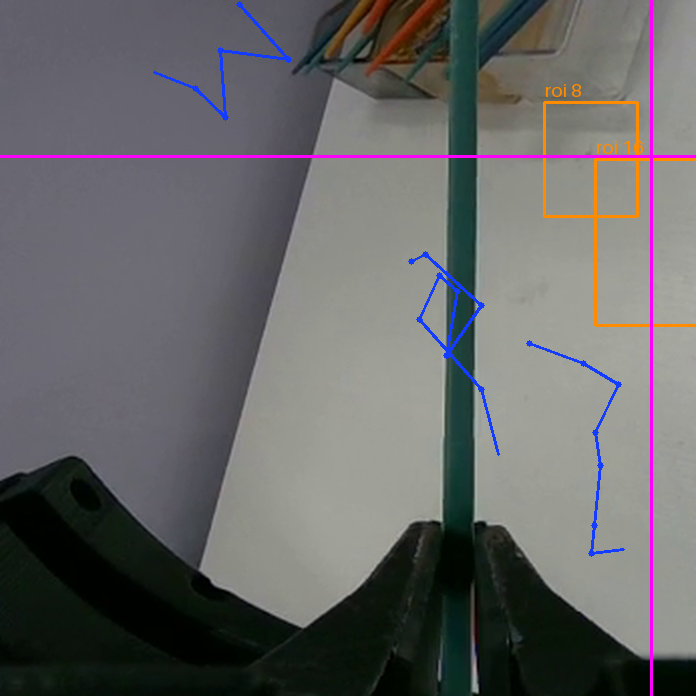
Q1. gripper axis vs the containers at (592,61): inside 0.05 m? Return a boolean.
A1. False

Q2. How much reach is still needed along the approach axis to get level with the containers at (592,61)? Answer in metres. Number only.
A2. 0.386

